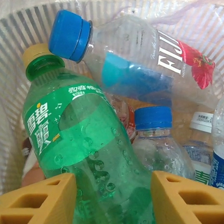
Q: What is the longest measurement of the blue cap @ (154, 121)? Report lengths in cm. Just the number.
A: 3.1
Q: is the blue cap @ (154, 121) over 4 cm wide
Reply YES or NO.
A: NO.
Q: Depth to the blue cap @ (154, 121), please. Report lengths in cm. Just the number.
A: 14.9
